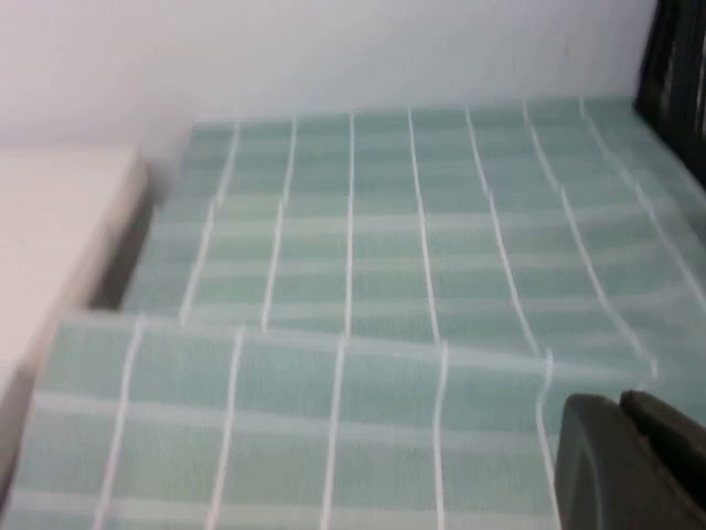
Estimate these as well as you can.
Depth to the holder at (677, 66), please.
approximately 51.1 cm
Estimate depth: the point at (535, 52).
approximately 56.5 cm
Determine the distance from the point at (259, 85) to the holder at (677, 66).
approximately 33.3 cm
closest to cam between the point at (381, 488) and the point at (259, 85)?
the point at (381, 488)
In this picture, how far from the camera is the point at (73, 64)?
approximately 56.8 cm
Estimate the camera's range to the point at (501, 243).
approximately 43.7 cm
